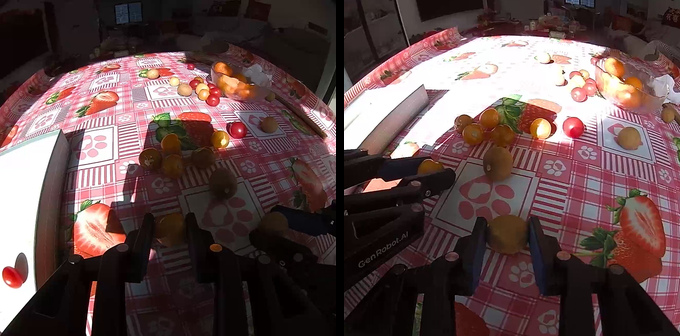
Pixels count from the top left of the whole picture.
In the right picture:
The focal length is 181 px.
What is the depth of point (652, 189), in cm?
13.2
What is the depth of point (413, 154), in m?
0.18
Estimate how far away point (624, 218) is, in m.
0.12
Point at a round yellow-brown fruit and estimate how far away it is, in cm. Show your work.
Pixel: (508, 234)
Endpoints: (489, 234), (527, 234)
Span in the image = 527 - 489 = 38 px
Physical span ≈ 2.4 cm
Depth = focal length × physical span / span in the image = 181 × 2.4 / 38 = 11.4 cm
